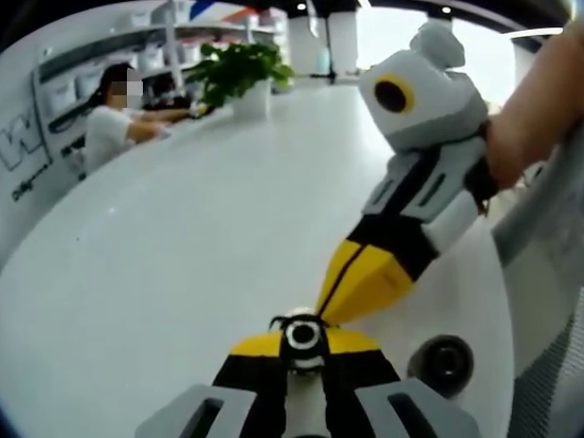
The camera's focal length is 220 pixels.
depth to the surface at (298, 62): 406.0 centimetres
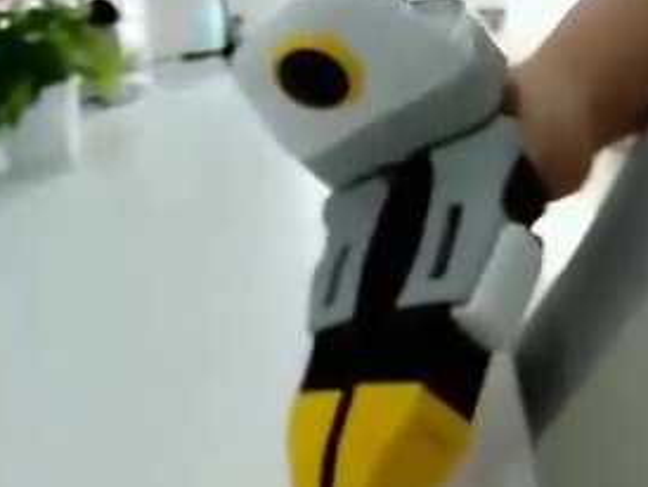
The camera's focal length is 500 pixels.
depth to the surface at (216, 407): 20.2 centimetres
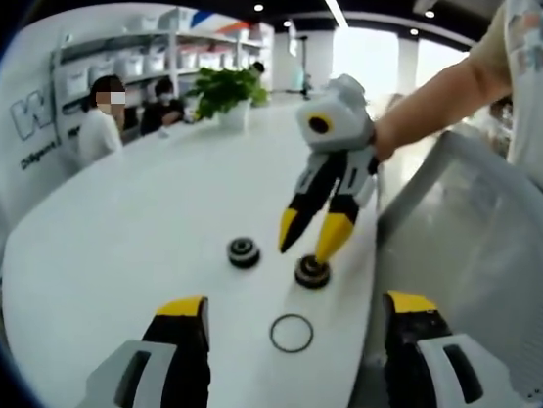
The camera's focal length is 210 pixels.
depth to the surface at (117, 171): 59.9 centimetres
